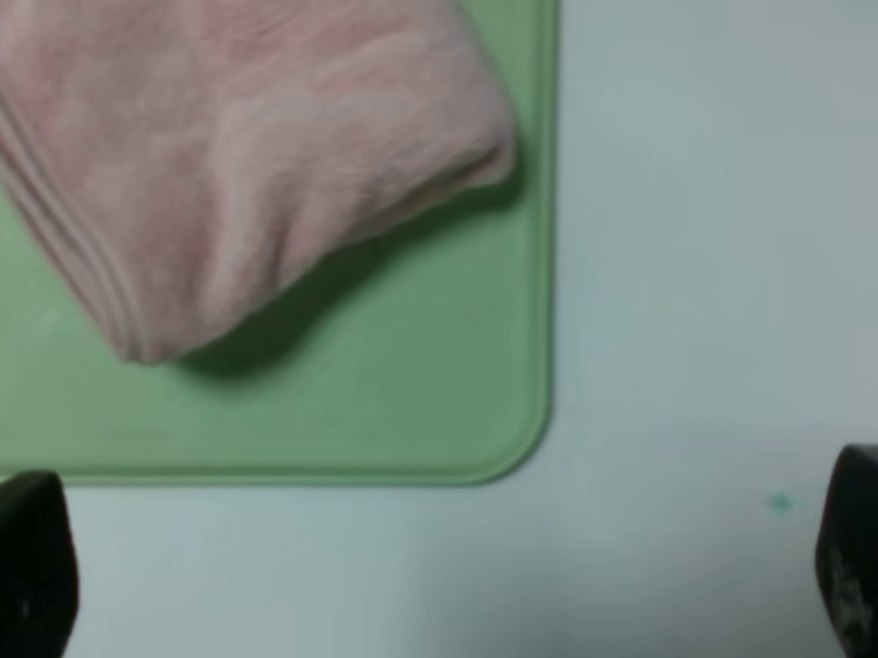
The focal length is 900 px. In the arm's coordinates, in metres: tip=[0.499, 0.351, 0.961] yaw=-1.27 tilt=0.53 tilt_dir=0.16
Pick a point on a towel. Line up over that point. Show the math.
Towel: at (199, 116)
Going straight down, the gripper lands at: (370, 455)
Offset right in the image ≈ -0.061 m
Offset up in the image ≈ 0.123 m
Image right, in the arm's axes = (cos(yaw), sin(yaw)) = (cos(-1.27), sin(-1.27)) = (0.296, -0.955)
Image up, in the arm's axes = (-sin(yaw), cos(yaw)) = (0.955, 0.296)
Move = offset right × image right + offset up × image up = -0.061 × (0.296, -0.955) + 0.123 × (0.955, 0.296) = (0.099, 0.095) m
New position = tip + move = (0.499, 0.351) + (0.099, 0.095) = (0.598, 0.446) m
Distance to move = √(0.099² + 0.095²) = 0.137 m
Lined up already (within 0.02 m)? 0.137 ≥ 0.02, so no
